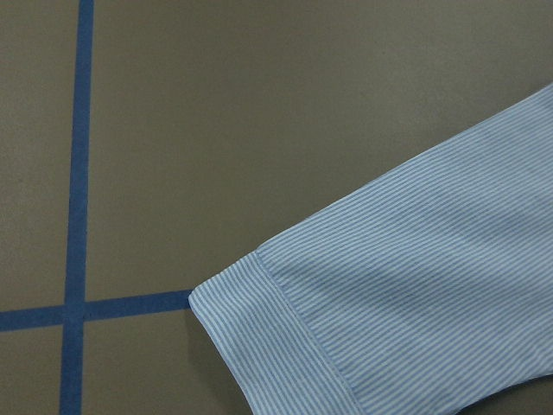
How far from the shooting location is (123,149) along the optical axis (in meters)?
0.239

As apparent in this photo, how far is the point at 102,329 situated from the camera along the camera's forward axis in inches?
7.89

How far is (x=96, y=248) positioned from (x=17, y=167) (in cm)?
7.0

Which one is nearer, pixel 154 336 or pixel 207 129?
pixel 154 336

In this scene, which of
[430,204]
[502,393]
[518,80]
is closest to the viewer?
[502,393]

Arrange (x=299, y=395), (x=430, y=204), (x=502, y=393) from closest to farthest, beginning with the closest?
(x=299, y=395)
(x=502, y=393)
(x=430, y=204)

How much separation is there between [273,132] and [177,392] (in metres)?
0.155

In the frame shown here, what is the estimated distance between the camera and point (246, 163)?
24.1cm

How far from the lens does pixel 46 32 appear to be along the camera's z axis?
266mm

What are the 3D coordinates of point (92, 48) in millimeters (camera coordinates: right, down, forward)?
(-122, -106, 264)

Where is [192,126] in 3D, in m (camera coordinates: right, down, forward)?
(-0.052, -0.051, 0.248)

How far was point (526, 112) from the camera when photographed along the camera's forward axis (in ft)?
0.891

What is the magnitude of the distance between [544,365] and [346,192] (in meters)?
0.138

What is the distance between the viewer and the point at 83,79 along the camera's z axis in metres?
0.255

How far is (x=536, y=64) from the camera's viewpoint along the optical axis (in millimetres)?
290

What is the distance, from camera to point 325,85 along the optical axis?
0.268 m

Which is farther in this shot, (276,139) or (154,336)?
(276,139)

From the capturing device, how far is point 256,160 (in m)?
0.243

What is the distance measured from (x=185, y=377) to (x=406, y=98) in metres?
0.216

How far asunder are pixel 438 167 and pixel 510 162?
0.166ft

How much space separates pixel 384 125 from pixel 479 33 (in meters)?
0.118

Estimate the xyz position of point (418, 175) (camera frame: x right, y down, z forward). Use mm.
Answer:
(87, -21, 246)
